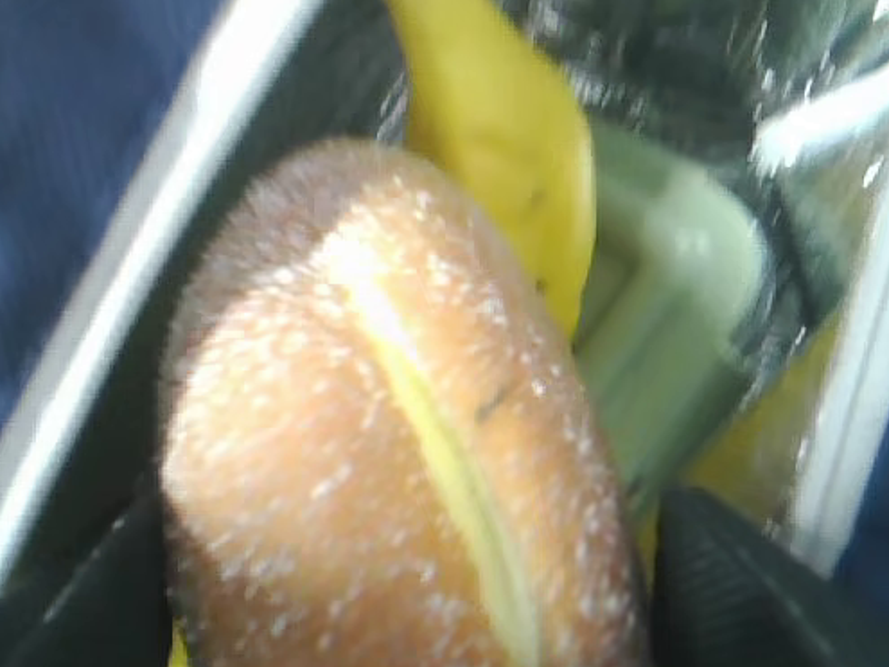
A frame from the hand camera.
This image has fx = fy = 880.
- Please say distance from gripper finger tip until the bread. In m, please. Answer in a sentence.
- The bread is located 0.022 meters from the end effector's fingertips.
